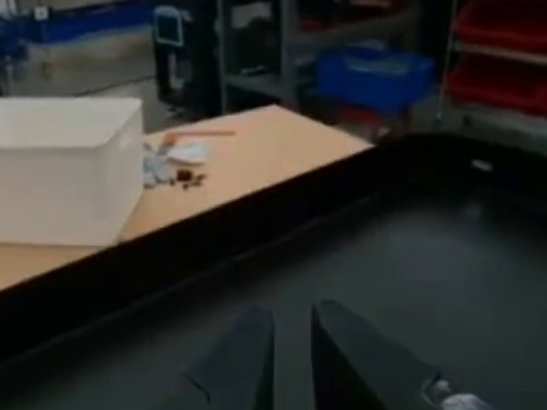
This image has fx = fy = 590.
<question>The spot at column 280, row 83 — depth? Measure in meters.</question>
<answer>3.45m.</answer>
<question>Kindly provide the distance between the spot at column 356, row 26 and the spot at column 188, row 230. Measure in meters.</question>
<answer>3.46m.</answer>
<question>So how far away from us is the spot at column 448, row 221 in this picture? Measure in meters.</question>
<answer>0.40m.</answer>
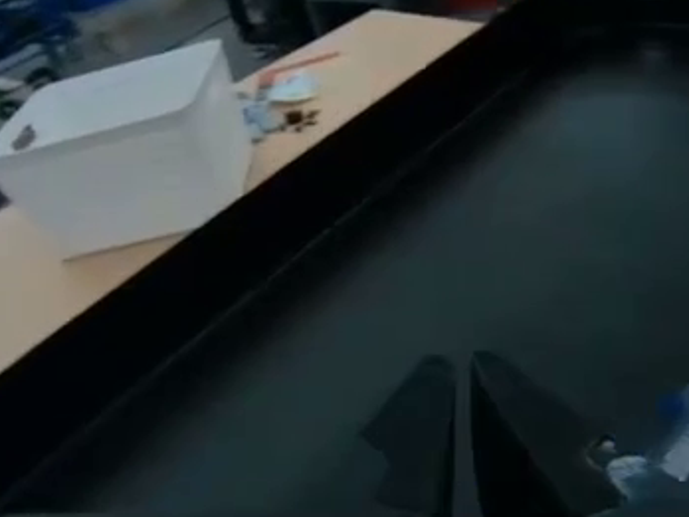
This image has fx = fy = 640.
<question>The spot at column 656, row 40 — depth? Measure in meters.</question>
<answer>0.35m.</answer>
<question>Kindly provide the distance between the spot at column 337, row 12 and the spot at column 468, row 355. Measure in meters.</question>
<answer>3.50m.</answer>
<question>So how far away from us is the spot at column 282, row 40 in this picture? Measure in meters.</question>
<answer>3.68m.</answer>
